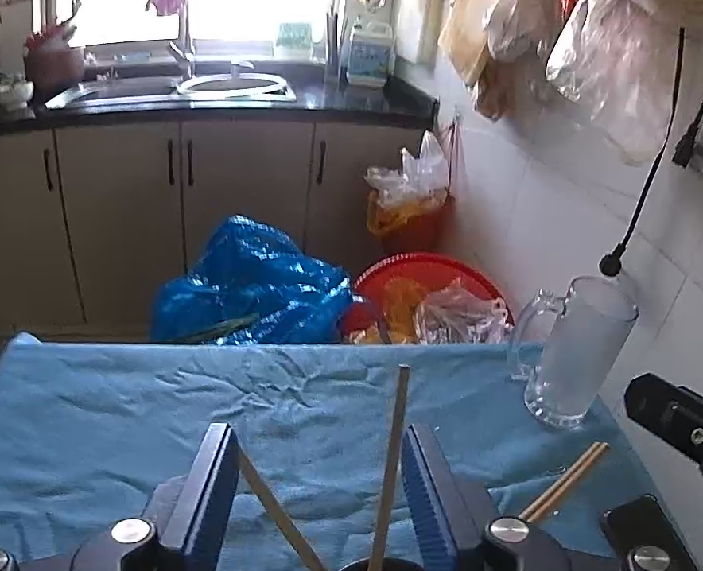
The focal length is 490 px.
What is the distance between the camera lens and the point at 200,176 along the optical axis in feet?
4.286

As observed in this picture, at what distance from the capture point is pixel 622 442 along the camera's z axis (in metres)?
0.484

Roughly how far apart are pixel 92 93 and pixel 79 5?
34.1cm

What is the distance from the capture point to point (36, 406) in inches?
16.01

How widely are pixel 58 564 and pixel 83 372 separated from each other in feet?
1.504

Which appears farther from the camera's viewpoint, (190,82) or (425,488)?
(190,82)

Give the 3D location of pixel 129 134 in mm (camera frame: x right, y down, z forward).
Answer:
(-600, -420, 1196)

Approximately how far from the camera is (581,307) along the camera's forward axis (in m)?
0.444

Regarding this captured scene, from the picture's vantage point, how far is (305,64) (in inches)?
67.23

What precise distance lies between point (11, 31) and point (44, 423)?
173.1cm

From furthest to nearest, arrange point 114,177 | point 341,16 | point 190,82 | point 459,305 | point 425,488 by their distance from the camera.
1. point 341,16
2. point 190,82
3. point 114,177
4. point 459,305
5. point 425,488

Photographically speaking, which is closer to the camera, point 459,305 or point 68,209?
point 459,305

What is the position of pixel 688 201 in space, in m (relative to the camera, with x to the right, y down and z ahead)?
(0.450, -0.117, 0.533)

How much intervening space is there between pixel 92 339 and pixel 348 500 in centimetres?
138.3

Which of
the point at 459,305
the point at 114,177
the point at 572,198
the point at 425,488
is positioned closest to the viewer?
the point at 425,488

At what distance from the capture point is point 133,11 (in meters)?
1.515

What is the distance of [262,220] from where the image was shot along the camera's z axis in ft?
4.656

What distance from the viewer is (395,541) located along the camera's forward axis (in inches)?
14.21

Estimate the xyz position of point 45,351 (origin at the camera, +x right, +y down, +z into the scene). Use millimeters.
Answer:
(-347, 71, 475)

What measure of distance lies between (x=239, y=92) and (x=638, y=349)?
1.240 m

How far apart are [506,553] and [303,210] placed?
1.394 metres

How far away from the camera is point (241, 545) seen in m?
0.338

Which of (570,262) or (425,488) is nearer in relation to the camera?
(425,488)
